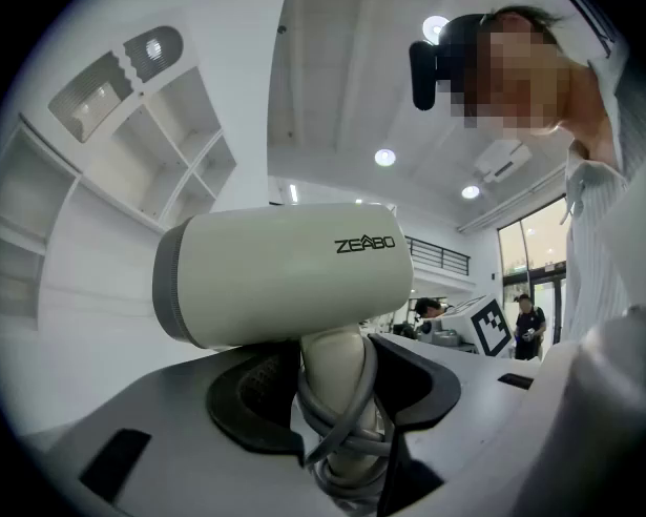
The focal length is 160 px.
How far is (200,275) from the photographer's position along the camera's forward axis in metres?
0.060

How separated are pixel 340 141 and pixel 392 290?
584.2cm

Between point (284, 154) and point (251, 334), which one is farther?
point (284, 154)

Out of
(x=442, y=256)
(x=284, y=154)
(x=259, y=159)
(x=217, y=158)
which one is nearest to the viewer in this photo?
(x=217, y=158)

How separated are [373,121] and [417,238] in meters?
3.909

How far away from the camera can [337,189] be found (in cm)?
523.9

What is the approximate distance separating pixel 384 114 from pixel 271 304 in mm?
5403

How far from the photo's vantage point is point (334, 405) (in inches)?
2.54

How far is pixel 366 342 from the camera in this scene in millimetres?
81

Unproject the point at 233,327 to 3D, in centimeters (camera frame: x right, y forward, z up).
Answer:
(-4.0, 6.4, -3.1)

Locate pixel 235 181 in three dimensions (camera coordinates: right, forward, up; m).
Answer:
(-0.841, 1.340, 0.738)

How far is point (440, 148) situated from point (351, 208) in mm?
5782

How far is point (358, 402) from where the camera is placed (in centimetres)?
6.2

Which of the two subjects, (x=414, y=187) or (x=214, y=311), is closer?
(x=214, y=311)

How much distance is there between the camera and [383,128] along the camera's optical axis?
3693 millimetres

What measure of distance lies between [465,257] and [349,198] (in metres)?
4.779

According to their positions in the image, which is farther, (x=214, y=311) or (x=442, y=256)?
(x=442, y=256)

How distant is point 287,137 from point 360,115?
2.550 metres

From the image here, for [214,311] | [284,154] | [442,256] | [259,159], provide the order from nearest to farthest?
[214,311], [259,159], [442,256], [284,154]

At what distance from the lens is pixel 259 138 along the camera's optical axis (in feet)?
4.765

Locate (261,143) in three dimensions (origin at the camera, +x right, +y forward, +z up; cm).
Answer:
(-71.4, 151.6, 130.1)

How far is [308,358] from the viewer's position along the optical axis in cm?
7.3

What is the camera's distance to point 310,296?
0.222ft
